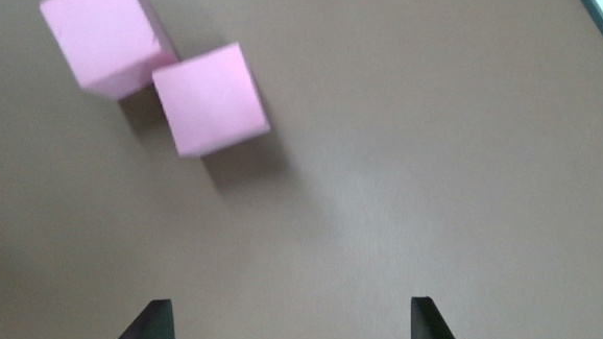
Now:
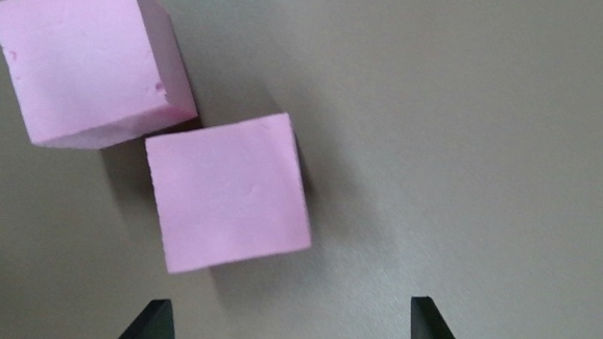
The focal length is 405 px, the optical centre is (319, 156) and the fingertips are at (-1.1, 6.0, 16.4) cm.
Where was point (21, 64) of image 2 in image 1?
[65, 37]
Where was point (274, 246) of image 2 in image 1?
[243, 128]
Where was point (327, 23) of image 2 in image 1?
out of view
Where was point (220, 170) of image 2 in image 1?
[201, 84]
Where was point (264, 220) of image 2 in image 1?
[234, 112]
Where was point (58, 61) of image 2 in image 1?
[88, 31]
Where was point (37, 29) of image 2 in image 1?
[71, 13]
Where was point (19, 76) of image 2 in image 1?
[65, 45]
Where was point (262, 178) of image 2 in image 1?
[228, 86]
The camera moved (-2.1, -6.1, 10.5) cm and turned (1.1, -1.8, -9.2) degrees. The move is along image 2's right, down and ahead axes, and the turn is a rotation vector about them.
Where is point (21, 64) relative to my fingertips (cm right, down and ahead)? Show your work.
Match in image 1: (65, 37)
Lens distortion: small
Without the rotation = (65, 37) rotated by (-1.1, 1.8, 9.2) degrees = (105, 10)
Disparity in x = 105 - 21 = 84 px
Pixels from centre = 105 - 319 = -214 px
Depth = (focal length × move right - pixels from centre × move ahead) / disparity = (405 × (-2.1) - (-214) × 10.5) / 84 = (-850.5 - (-2247)) / 84 = 1396.5 / 84 = 16.6 cm
Right of the camera ≈ -12.4 cm
Down from the camera ≈ -3.8 cm
Offset = (right, down, depth) - fingertips = (-12.4, -3.8, 16.6) - (-1.1, 6.0, 16.4) = (-11.3, -9.8, 0.2) cm
Would the fingertips close on that exact spot? no
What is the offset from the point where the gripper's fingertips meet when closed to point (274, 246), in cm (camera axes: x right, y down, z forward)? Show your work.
Match in image 1: (243, 128)
Lens distortion: small
Without the rotation = (243, 128) rotated by (-1.1, 1.8, 9.2) degrees = (261, 125)
Disparity in y = 125 - 246 = -121 px
Pixels from centre = 125 - 156 = -31 px
Depth = (focal length × move down - pixels from centre × move ahead) / disparity = (405 × (-6.1) - (-31) × 10.5) / (-121) = (-2470.5 - (-325.5)) / (-121) = -2145 / (-121) = 17.7 cm
Right of the camera = (x - centre x) × depth / focal length = (274 - 319) × 17.7 / 405 = -2.0 cm
Down from the camera = (y - centre y) × depth / focal length = (246 - 156) × 17.7 / 405 = 3.9 cm
Offset = (right, down, depth) - fingertips = (-2.0, 3.9, 17.7) - (-1.1, 6.0, 16.4) = (-0.9, -2.1, 1.3) cm
Would the fingertips close on that exact spot? no
